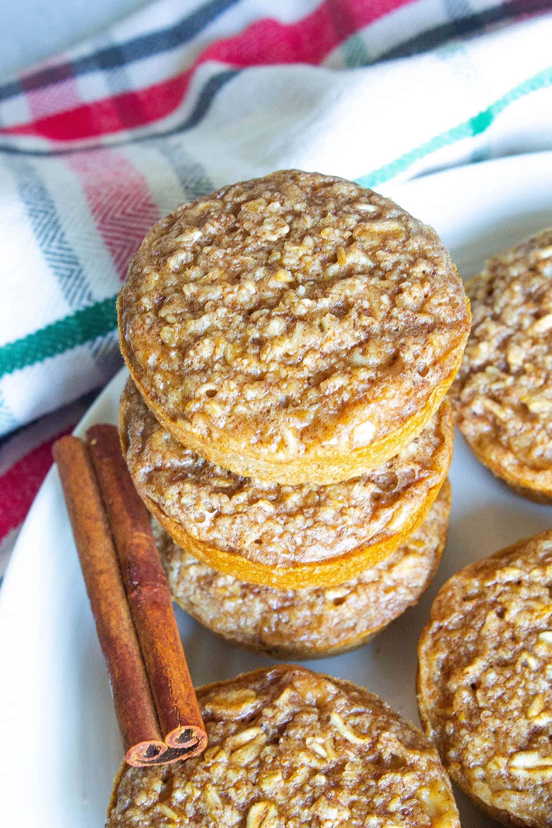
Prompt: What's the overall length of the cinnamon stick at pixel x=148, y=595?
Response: 7.5 centimetres.

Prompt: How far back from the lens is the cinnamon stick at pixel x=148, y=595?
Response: 24.9 centimetres.

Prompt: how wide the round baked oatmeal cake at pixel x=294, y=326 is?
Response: 6.8 centimetres.

